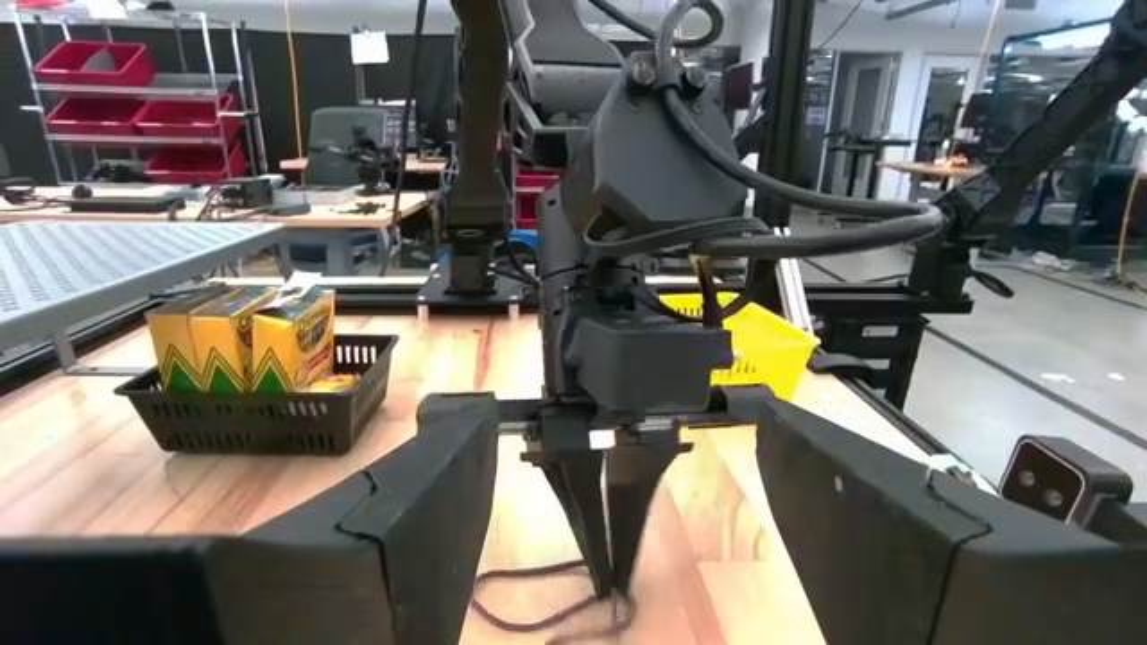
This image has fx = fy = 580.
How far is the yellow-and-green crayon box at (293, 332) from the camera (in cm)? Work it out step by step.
True size ~ 6.4 cm
Endpoints: (293, 296), (293, 391)
Size in the image = 391 - 296 = 95 px
Depth = focal length * true size / size in the image = 580 * 6.4 / 95 = 39.1 cm
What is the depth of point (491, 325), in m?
0.67
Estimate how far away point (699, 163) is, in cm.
23.0
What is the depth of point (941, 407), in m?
2.31
